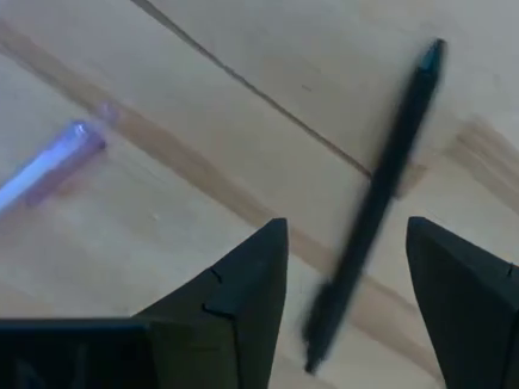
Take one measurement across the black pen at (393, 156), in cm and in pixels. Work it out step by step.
Actual span ≈ 14.7 cm
Edges: (304, 366), (442, 41)
Span in pixels = √((442 − 304)² + (366 − 41)²) = 353 px
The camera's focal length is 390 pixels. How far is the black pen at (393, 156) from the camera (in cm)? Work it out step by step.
Distance from the camera = focal length × actual span / span in pixels = 390 × 14.7 / 353 = 16.2 cm
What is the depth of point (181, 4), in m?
0.132
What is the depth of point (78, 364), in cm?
3.4
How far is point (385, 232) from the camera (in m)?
0.156
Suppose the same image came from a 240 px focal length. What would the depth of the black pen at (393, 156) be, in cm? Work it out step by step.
Distance from the camera = focal length × actual span / span in pixels = 240 × 14.7 / 353 = 10.0 cm
